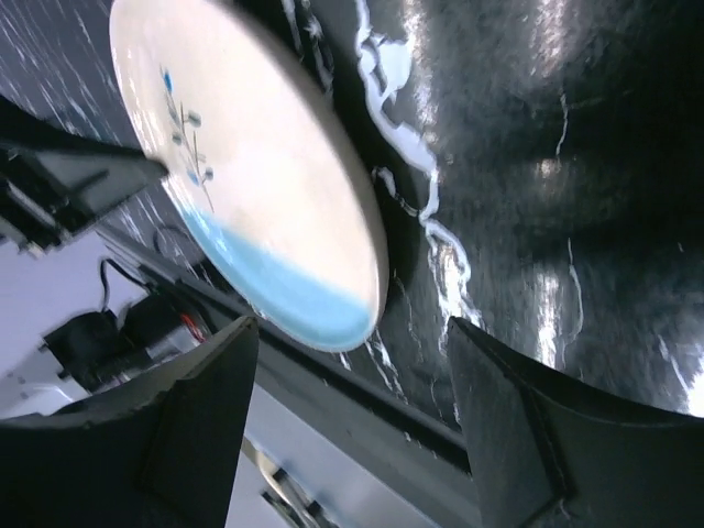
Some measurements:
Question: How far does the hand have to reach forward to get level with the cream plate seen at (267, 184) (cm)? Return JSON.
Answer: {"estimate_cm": 9.1}

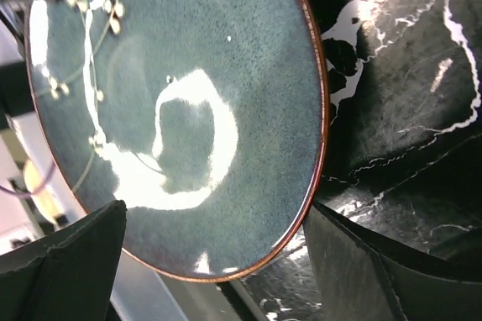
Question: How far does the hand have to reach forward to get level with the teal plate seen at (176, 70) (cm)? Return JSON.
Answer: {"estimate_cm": 7.7}

